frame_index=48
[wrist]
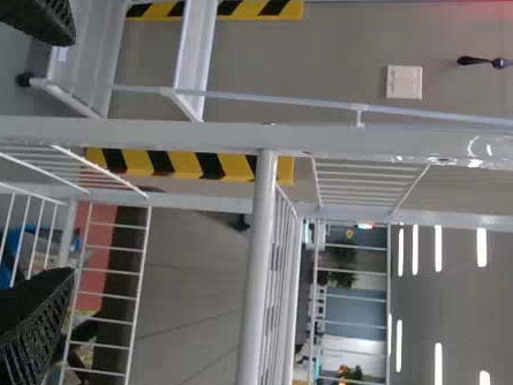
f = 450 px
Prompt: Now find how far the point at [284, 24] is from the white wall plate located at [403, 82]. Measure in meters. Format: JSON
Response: {"estimate_m": 0.50}

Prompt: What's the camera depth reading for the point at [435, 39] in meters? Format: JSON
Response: {"estimate_m": 1.56}

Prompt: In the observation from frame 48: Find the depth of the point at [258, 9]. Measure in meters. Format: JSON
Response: {"estimate_m": 1.72}

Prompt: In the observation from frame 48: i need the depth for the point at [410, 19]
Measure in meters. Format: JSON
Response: {"estimate_m": 1.60}

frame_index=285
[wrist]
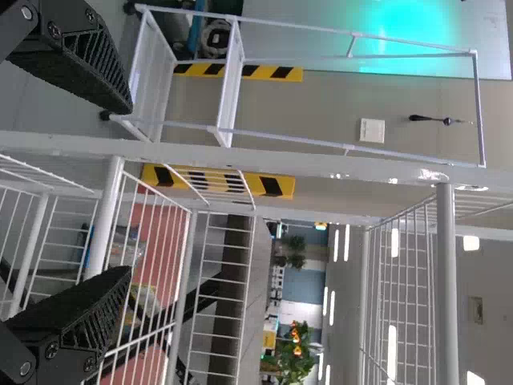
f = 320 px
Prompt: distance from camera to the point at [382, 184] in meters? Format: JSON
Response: {"estimate_m": 1.48}

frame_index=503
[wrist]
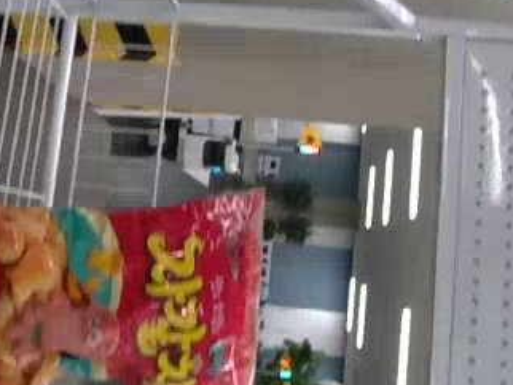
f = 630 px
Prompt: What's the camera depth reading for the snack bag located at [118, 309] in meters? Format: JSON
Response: {"estimate_m": 0.46}

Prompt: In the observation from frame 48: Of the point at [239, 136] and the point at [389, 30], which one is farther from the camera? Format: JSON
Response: {"estimate": "point at [389, 30]"}

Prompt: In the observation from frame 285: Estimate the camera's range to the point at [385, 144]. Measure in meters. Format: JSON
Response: {"estimate_m": 1.54}

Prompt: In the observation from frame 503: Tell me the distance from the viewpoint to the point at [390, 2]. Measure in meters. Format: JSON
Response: {"estimate_m": 0.51}

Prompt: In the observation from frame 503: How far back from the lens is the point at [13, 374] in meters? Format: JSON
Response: {"estimate_m": 0.46}

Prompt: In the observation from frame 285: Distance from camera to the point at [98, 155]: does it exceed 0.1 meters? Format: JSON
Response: {"estimate": true}

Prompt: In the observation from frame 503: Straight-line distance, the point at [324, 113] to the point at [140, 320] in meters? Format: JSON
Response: {"estimate_m": 1.82}

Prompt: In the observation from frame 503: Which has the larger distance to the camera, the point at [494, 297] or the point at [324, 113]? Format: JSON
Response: {"estimate": "point at [324, 113]"}

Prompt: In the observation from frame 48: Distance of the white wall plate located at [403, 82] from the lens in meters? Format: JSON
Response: {"estimate_m": 1.55}

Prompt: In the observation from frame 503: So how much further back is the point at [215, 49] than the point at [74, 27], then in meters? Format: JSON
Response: {"estimate_m": 1.05}

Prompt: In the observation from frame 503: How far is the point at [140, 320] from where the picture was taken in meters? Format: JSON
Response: {"estimate_m": 0.46}

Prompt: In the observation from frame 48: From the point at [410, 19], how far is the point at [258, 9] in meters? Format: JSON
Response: {"estimate_m": 0.57}

